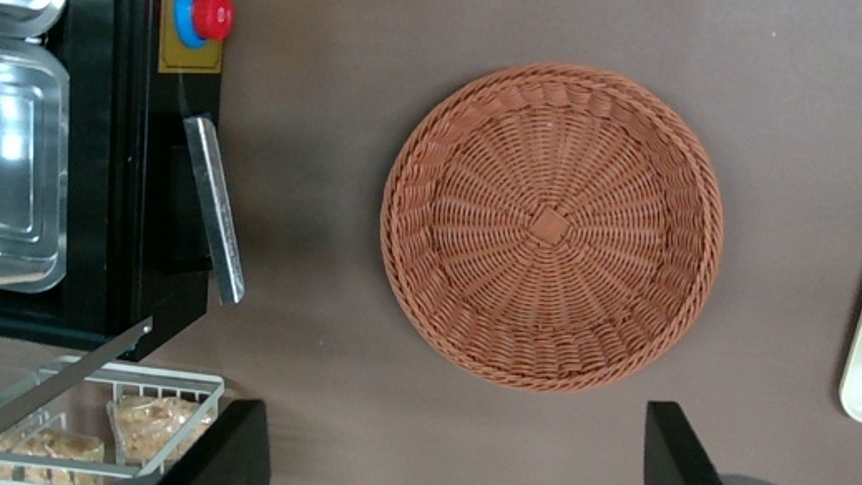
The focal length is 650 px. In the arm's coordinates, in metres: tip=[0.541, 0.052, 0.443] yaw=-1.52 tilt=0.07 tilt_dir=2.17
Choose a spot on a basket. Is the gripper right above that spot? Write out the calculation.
Basket: pixel (553, 226)
Spot straight below the gripper: (521, 167)
Error right in the picture ~ 0.029 m
Error up in the picture ~ -0.056 m
Picture right, in the arm's axes = (cos(yaw), sin(yaw)) = (cos(-1.52), sin(-1.52)) = (0.051, -0.999)
Picture up, in the arm's axes = (-sin(yaw), cos(yaw)) = (0.999, 0.051)
Move = error right * picture right + error up * picture up = 0.029 * (0.051, -0.999) + (-0.056) * (0.999, 0.051) = (-0.054, -0.032) m
New position = tip + move = (0.541, 0.052) + (-0.054, -0.032) = (0.487, 0.020) m
Distance to move = sqrt((-0.054)**2 + (-0.032)**2) = 0.063 m
Lined up (within 0.02 m)? 0.063 >= 0.02, so no
